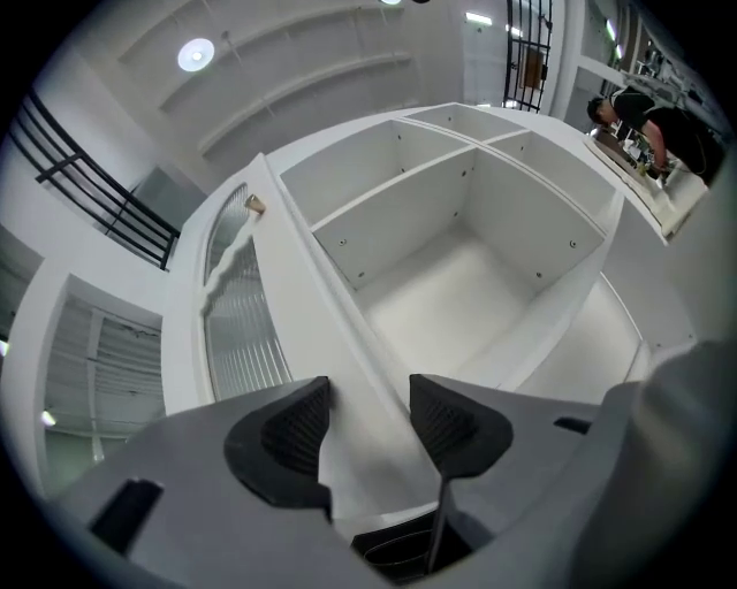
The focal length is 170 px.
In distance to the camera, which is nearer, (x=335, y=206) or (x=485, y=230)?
(x=485, y=230)

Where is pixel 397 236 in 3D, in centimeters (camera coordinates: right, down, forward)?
(6.5, -13.2, 39.3)

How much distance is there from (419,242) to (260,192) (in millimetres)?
393

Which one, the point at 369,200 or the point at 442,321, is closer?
the point at 369,200

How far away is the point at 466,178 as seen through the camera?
344mm

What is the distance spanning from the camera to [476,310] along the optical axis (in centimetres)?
39.5

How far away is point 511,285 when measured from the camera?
15.35 inches

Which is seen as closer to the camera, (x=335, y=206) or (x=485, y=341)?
(x=485, y=341)

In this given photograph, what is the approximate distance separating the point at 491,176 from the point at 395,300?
1.245 feet

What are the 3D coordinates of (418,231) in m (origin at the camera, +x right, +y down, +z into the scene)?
(0.124, -0.156, 0.422)

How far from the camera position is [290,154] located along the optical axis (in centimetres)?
112.6

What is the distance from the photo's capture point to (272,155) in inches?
49.98

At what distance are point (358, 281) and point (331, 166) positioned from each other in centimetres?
37.4

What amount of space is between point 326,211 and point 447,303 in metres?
0.499

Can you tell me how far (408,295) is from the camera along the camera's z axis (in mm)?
448

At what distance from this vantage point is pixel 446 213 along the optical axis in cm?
41.9

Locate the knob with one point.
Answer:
[255, 206]

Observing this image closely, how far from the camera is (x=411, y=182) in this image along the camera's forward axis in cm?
28.5
